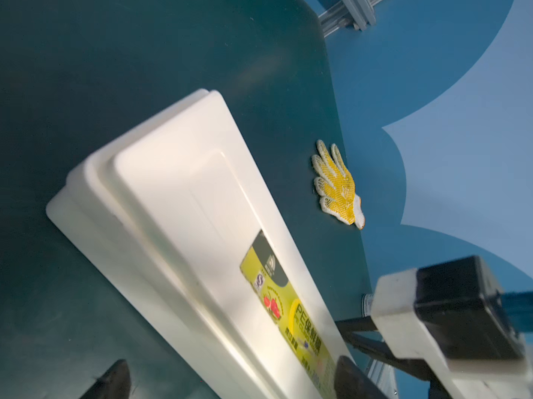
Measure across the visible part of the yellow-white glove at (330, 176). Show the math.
Actual size ~ 16.9 cm
Opposite edges: (317, 142), (349, 224)
Size in the image = sqrt((349 - 317)**2 + (224 - 142)**2) = 88 px
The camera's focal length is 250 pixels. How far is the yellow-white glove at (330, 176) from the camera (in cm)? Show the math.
Distance from the camera = focal length * actual size / size in the image = 250 * 16.9 / 88 = 48.0 cm
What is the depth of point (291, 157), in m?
0.375
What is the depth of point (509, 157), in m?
0.463
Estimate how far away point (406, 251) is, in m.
0.567
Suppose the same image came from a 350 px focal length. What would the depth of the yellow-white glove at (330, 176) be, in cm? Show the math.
Distance from the camera = focal length * actual size / size in the image = 350 * 16.9 / 88 = 67.2 cm
